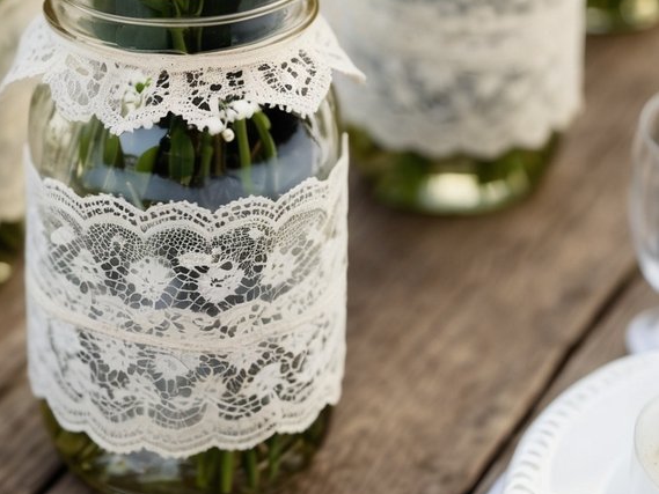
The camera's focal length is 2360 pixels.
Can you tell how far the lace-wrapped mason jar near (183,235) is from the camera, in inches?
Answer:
Roughly 28.8in.
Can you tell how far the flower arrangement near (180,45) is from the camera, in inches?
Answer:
Roughly 28.5in.
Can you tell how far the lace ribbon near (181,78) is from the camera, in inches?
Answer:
Roughly 28.4in.
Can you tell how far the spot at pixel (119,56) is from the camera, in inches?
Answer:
Roughly 28.6in.
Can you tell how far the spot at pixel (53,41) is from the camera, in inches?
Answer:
Roughly 29.7in.
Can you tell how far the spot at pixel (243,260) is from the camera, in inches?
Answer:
Roughly 29.1in.
